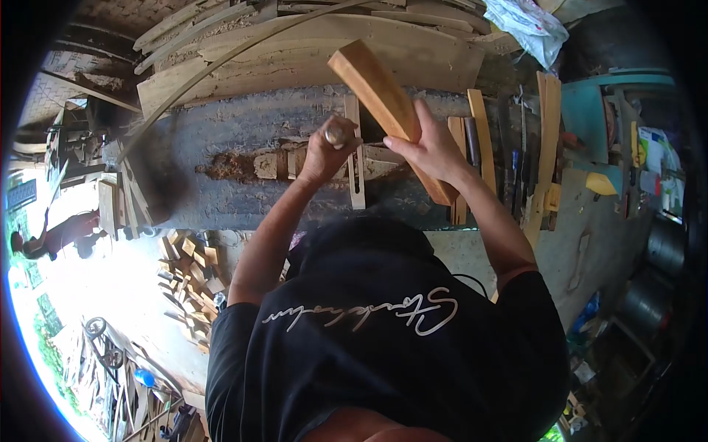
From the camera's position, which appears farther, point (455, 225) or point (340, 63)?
point (455, 225)

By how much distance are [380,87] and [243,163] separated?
1.604 ft

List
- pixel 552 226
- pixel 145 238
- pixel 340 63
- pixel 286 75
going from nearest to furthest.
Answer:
pixel 340 63 < pixel 552 226 < pixel 286 75 < pixel 145 238

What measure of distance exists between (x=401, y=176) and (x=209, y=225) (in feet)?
1.930

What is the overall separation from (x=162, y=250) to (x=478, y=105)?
2034 millimetres

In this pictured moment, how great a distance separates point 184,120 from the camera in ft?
1.698

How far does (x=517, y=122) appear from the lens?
1.690 feet

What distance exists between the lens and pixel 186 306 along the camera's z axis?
1.413 metres

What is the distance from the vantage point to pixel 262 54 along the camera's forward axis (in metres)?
0.702

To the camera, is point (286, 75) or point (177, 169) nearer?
point (177, 169)

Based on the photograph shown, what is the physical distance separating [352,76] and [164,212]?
75.4 centimetres

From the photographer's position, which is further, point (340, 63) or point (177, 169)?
point (177, 169)

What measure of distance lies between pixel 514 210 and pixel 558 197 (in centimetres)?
22.3

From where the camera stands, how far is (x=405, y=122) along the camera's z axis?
11.27 inches

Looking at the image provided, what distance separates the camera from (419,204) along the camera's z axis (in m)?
0.586

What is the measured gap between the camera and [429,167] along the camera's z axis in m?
0.288

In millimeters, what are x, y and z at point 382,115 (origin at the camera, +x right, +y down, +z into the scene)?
(40, -148, 290)

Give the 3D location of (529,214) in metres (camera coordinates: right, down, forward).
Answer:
(0.551, -0.024, 0.560)

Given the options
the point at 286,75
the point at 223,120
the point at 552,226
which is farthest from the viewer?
the point at 286,75

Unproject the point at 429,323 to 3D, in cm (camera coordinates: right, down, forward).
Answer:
(6.8, 9.1, 18.3)

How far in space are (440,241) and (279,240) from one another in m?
1.213

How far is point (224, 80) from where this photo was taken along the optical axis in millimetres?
762

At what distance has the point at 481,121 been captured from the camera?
510 millimetres
